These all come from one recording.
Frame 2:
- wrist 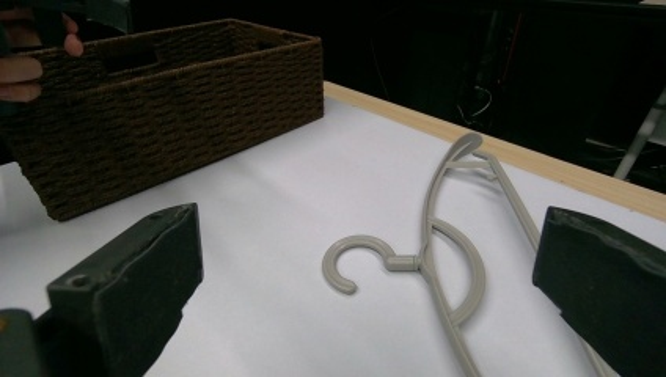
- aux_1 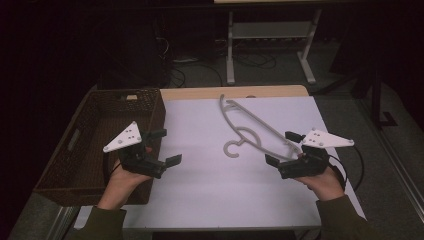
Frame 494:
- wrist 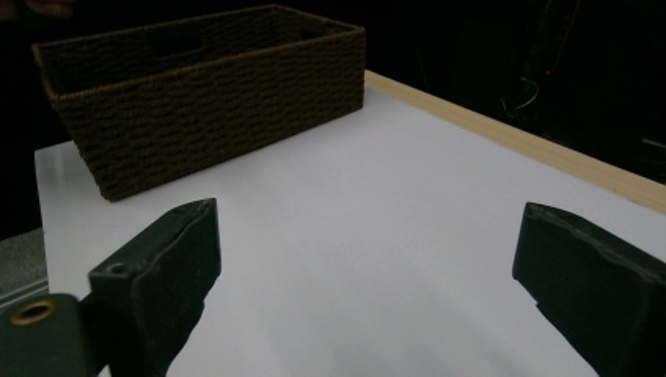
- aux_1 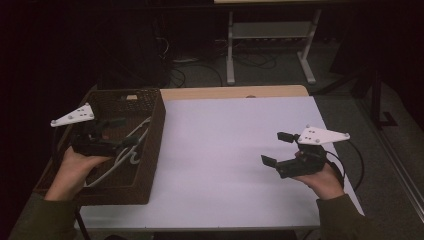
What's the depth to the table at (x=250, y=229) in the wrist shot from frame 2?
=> 34.5 centimeters.
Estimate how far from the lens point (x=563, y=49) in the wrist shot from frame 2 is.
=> 133.0 centimeters.
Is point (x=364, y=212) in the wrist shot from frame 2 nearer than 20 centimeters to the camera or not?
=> No.
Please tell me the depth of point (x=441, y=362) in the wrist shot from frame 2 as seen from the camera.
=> 23.1 centimeters.
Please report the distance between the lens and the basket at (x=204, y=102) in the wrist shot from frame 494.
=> 38.2 centimeters.
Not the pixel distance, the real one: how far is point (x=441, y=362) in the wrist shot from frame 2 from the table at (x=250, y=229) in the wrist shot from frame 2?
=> 20.8 centimeters.
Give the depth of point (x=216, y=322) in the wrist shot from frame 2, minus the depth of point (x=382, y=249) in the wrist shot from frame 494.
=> -5.6 centimeters.
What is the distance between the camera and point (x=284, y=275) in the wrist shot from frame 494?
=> 29.9 centimeters.
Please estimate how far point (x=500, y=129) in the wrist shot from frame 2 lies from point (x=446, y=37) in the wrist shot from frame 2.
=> 63.6 centimeters.
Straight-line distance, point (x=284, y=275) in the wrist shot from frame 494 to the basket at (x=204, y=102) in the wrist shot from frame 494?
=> 21.7 centimeters.
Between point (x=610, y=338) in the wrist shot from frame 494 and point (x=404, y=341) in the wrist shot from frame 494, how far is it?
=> 20.1 centimeters.
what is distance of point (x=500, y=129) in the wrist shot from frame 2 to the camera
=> 166.9 centimeters.
